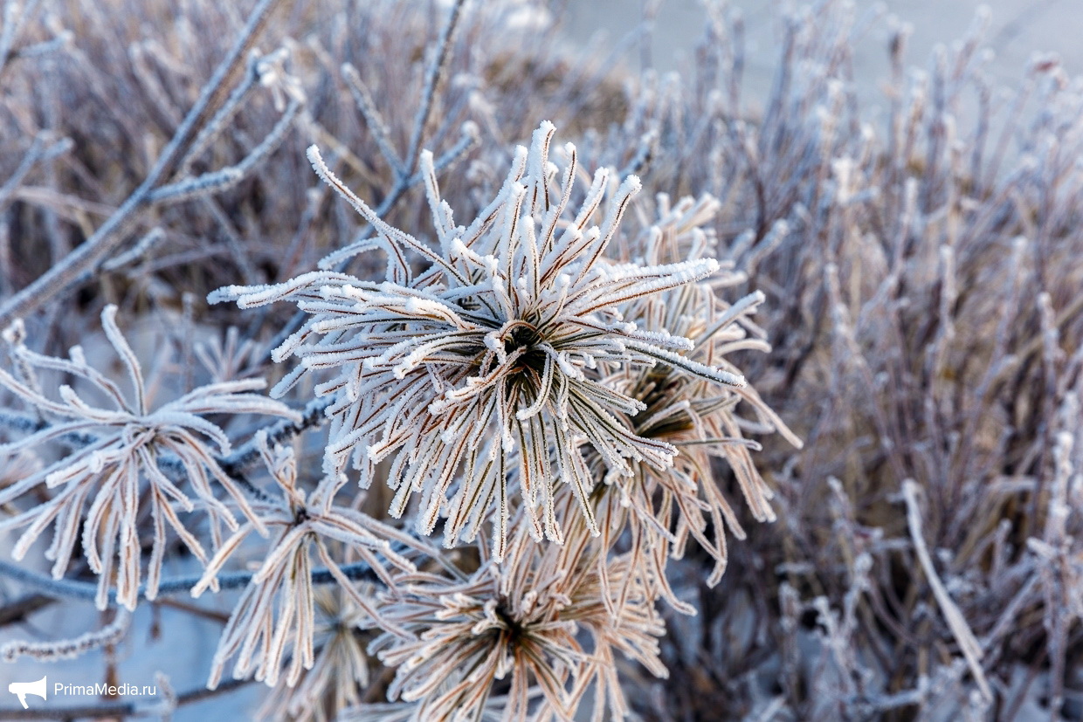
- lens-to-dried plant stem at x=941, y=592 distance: 44.3 centimeters
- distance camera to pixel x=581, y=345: 29.4 centimeters
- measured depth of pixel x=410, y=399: 29.5 centimeters
